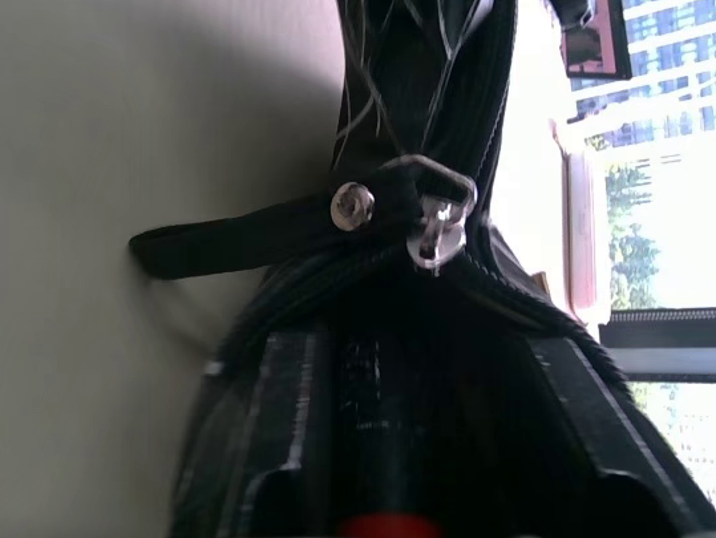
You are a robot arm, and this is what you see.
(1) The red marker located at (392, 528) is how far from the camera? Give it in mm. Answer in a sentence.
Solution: Seen from the camera, the red marker located at (392, 528) lies at a depth of 62 mm.
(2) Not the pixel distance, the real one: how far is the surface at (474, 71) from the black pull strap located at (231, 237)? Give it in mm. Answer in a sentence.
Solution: Between the surface at (474, 71) and the black pull strap located at (231, 237), the distance is 45 mm.
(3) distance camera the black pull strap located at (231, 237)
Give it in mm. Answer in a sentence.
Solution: The distance from the camera to the black pull strap located at (231, 237) comes out to 80 mm.
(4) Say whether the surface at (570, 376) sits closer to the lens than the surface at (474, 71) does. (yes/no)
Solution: Yes
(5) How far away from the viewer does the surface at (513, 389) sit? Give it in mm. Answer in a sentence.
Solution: The depth of the surface at (513, 389) is 64 mm.
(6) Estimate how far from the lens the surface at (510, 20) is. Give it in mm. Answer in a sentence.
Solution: From where the picture was taken, the surface at (510, 20) is about 81 mm away.
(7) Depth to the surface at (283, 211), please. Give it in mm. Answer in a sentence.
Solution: The picture puts the surface at (283, 211) at a depth of 76 mm.
